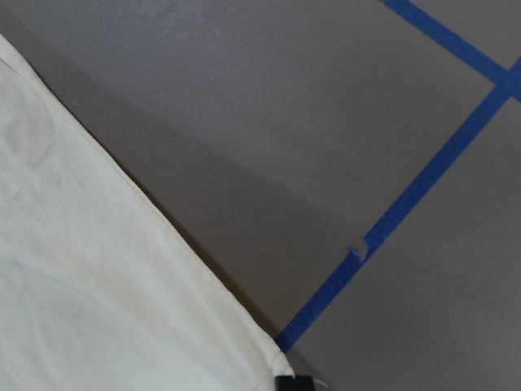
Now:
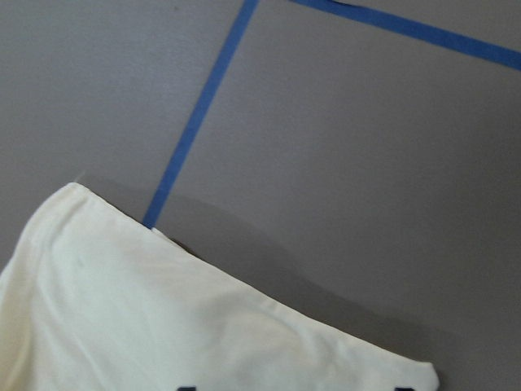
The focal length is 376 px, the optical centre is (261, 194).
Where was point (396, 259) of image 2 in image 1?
[82, 15]
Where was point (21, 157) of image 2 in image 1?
out of view
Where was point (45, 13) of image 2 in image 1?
out of view
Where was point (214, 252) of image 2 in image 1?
out of view
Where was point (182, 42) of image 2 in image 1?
out of view
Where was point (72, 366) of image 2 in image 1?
out of view
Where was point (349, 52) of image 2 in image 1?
out of view
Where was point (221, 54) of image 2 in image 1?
out of view
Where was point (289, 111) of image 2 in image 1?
out of view
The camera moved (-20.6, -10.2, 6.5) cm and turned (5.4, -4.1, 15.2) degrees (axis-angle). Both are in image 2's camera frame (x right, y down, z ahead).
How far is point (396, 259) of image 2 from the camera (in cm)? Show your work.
Same point in image 1: (82, 15)
Lens distortion: small
Corrected for the turn = (82, 15) rotated by (-5.4, 4.1, -15.2) degrees = (86, 107)
Shift in x = 86 - 396 = -310 px
Pixels from centre = 86 - 261 = -175 px
Depth = (focal length · move right - pixels from centre · move ahead) / shift = (376 · (-20.6) - (-175) · 6.5) / (-310) = (-7745.6 - (-1137.5)) / (-310) = -6608.1 / (-310) = 21.3 cm
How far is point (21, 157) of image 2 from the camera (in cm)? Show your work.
Same point in image 1: out of view, so can't triangulate
Depth ≈ 29.2 cm
